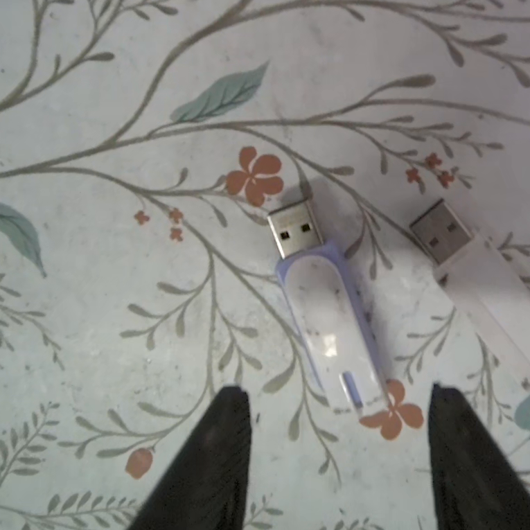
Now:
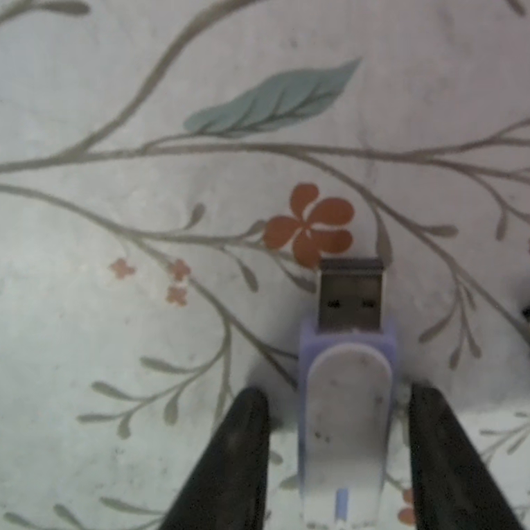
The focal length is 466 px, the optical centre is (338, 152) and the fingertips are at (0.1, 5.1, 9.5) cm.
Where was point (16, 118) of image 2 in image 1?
[78, 125]
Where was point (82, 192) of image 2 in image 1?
[115, 168]
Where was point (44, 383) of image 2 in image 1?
[98, 307]
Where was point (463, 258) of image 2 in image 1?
[362, 190]
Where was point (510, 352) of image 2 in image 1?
[414, 263]
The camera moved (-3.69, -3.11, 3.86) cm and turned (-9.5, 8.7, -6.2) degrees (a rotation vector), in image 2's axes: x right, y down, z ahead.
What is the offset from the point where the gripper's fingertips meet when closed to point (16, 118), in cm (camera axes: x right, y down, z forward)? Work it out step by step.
In image 1: (78, 125)
Lens distortion: small
With the camera's turn undone = (78, 125) rotated by (9.5, -8.7, 6.2) degrees = (-25, 2)
Shift in y = 2 − 118 = -116 px
Pixels from centre = 2 − 152 = -150 px
Depth = (focal length × move down − pixels from centre × move ahead) / shift = (466 × (-3.11) − (-150) × 3.86) / (-116) = (-1449.26 − (-579)) / (-116) = -870.26 / (-116) = 7.5 cm
Right of the camera = (x − centre x) × depth / focal length = (16 − 338) × 7.5 / 466 = -5.2 cm
Down from the camera = (y − centre y) × depth / focal length = (118 − 152) × 7.5 / 466 = -0.5 cm
From the fingertips = (right, down, depth) − fingertips = (-5.2, -0.5, 7.5) − (0.1, 5.1, 9.5) = (-5.3, -5.6, -2.0) cm
Between the fingers? no
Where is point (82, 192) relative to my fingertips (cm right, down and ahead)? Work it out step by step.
In image 1: (115, 168)
Lens distortion: small
With the camera's turn undone = (115, 168) rotated by (9.5, -8.7, 6.2) degrees = (21, 57)
Shift in y = 57 − 192 = -135 px
Pixels from centre = 57 − 152 = -95 px
Depth = (focal length × move down − pixels from centre × move ahead) / shift = (466 × (-3.11) − (-95) × 3.86) / (-135) = (-1449.26 − (-366.7)) / (-135) = -1082.56 / (-135) = 8.0 cm
Right of the camera = (x − centre x) × depth / focal length = (82 − 338) × 8.0 / 466 = -4.4 cm
Down from the camera = (y − centre y) × depth / focal length = (192 − 152) × 8.0 / 466 = 0.7 cm
From the fingertips = (right, down, depth) − fingertips = (-4.4, 0.7, 8.0) − (0.1, 5.1, 9.5) = (-4.5, -4.4, -1.5) cm
Between the fingers? no
